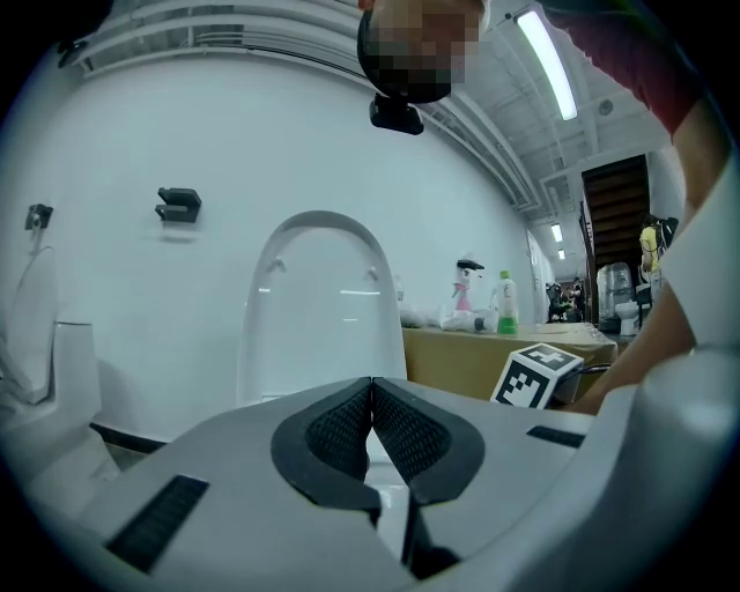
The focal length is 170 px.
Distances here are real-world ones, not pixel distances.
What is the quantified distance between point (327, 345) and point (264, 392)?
0.19 metres

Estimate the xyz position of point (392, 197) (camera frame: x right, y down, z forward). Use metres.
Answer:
(0.146, -0.616, 1.015)

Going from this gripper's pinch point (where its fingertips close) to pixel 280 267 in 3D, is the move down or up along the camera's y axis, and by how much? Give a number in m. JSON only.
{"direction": "up", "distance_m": 0.122}

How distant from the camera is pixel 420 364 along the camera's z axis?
16.79 inches

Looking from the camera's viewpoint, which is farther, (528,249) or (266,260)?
(528,249)

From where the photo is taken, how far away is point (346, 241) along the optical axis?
0.52 m

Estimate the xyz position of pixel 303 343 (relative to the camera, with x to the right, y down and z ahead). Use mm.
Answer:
(-163, 124, 406)

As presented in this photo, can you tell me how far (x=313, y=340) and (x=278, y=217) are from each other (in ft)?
1.93

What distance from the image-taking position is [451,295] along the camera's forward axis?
1233 mm

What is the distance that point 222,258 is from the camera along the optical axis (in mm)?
568

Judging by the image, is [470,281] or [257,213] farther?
[470,281]

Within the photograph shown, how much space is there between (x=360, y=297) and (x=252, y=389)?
357 mm

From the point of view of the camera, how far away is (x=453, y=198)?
1395 millimetres

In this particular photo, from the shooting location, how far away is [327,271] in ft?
1.56

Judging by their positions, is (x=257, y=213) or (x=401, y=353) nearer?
(x=401, y=353)

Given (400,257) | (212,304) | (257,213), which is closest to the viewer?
(212,304)

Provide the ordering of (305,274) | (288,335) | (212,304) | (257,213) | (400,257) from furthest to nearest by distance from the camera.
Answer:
(400,257), (257,213), (212,304), (305,274), (288,335)

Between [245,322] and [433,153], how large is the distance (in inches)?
75.72

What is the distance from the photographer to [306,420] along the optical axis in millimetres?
61

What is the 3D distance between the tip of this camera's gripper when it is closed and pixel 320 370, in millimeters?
351

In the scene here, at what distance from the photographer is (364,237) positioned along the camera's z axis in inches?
21.23

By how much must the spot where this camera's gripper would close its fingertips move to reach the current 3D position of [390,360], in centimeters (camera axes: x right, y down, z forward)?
(4.9, 13.0, 35.0)

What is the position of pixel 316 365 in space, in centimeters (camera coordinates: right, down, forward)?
(-13.2, 18.0, 40.4)

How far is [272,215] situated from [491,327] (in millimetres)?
959

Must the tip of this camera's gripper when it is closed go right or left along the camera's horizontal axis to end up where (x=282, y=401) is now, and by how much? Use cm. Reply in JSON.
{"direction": "left", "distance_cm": 5.1}

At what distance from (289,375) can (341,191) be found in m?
0.88

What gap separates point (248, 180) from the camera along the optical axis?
61.4 centimetres
